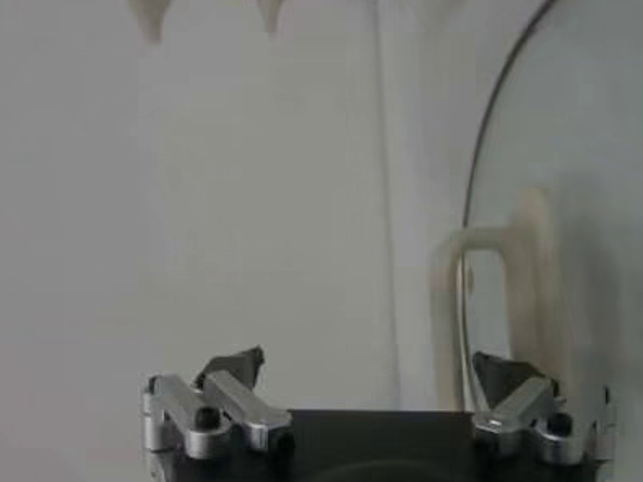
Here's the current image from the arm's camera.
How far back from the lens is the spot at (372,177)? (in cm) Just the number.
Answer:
58
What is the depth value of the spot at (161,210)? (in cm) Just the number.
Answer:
56
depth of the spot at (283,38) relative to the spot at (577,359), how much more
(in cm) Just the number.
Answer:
34
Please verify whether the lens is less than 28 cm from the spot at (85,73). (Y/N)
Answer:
N.
